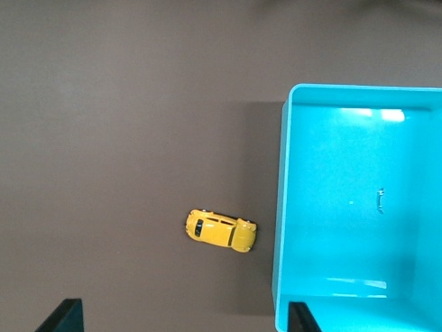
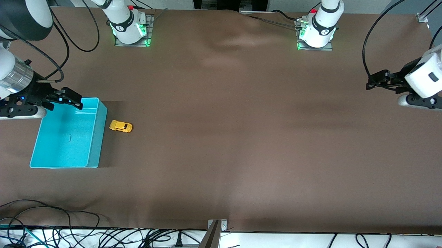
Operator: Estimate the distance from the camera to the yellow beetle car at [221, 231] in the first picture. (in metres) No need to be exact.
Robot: The camera is 0.51 metres from the yellow beetle car at [221, 231] in the first picture.
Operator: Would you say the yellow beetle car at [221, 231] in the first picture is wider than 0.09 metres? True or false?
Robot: false
